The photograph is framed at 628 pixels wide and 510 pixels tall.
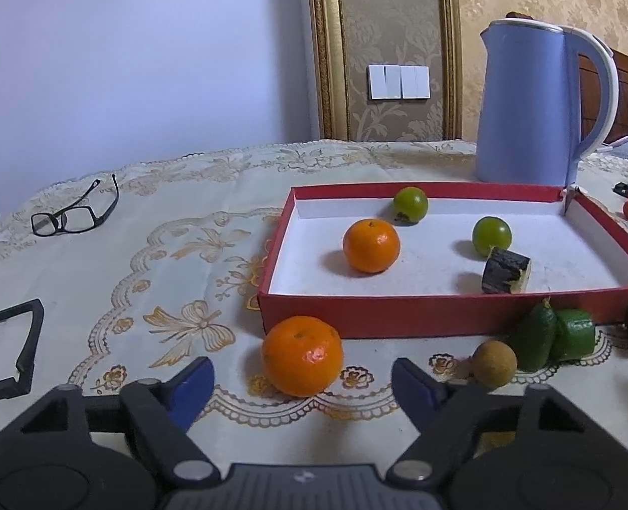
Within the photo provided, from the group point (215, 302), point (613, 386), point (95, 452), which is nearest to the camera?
point (95, 452)

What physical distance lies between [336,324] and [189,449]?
159mm

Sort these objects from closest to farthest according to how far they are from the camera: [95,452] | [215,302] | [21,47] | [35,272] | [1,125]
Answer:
[95,452]
[215,302]
[35,272]
[21,47]
[1,125]

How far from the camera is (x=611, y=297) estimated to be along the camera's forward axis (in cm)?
19.2

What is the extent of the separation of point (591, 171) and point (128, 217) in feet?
2.448

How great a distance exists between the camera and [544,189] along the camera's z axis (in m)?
0.355

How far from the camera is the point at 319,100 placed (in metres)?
0.859

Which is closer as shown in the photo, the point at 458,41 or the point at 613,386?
the point at 613,386

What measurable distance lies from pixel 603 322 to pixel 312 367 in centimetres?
21.2

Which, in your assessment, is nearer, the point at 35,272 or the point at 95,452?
the point at 95,452

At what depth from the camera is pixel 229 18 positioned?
0.790 m

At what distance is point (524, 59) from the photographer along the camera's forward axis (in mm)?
355

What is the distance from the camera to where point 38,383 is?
19.4 cm

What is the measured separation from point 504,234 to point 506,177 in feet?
0.641

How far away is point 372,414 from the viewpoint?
17.7 centimetres

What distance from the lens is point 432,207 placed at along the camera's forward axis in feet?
1.207

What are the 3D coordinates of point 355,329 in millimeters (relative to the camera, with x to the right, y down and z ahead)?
(25, 45, 220)

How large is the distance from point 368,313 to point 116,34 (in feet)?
3.146

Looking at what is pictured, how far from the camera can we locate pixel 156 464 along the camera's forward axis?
0.198 ft

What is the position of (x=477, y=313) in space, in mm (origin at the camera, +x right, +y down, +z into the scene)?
(98, 34, 205)

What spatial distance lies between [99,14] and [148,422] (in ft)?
3.417

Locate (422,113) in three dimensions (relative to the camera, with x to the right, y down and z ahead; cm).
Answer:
(29.3, -38.1, 92.7)
